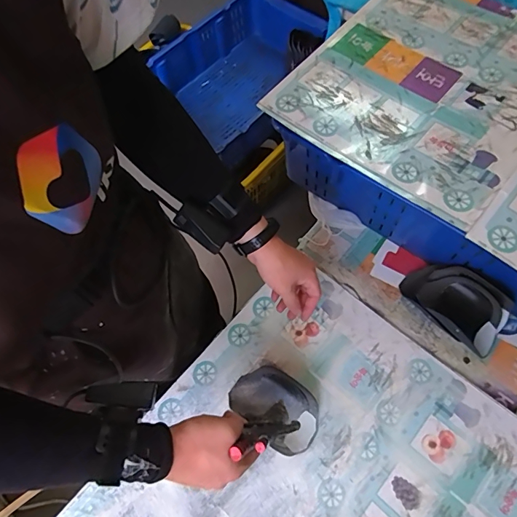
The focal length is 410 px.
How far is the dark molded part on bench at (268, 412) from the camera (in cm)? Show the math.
Opposite edges: (275, 366), (275, 450)
True size ~ 13.1 cm
Apparent size = 450 - 366 = 84 px
Depth = focal length * true size / apparent size = 410 * 13.1 / 84 = 63.9 cm
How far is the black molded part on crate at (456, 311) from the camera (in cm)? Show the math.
Opposite edges: (408, 273), (497, 338)
True size ~ 18.1 cm
Apparent size = sqrt((497 - 408)**2 + (338 - 273)**2) = 110 px
Depth = focal length * true size / apparent size = 410 * 18.1 / 110 = 67.5 cm
